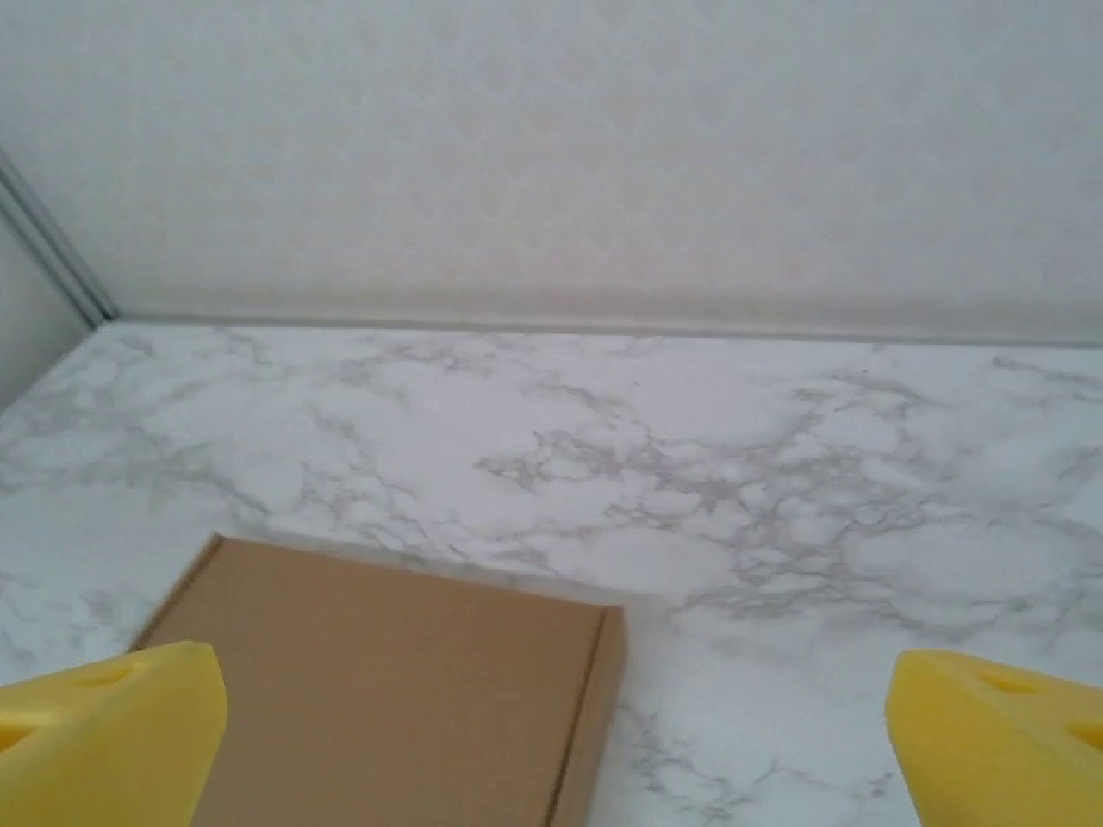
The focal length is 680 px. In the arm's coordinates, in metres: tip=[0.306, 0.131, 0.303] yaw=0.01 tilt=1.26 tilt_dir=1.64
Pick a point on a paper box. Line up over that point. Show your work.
Paper box: at (381, 691)
Where the gripper would land: below the picture
Error right in the picture ≈ -0.139 m
Error up in the picture ≈ 0.121 m
Picture right, in the arm's axes = (cos(yaw), sin(yaw)) = (cos(0.01), sin(0.01)) = (1.000, 0.010)
Picture up, in the arm's axes = (-sin(yaw), cos(yaw)) = (-0.010, 1.000)
Move = error right * picture right + error up * picture up = -0.139 * (1.000, 0.010) + 0.121 * (-0.010, 1.000) = (-0.140, 0.120) m
New position = tip + move = (0.306, 0.131) + (-0.140, 0.120) = (0.166, 0.251) m
Distance to move = sqrt((-0.140)^2 + 0.120^2) = 0.184 m
Already lined up (within 0.02 m)? 0.184 >= 0.02, so no
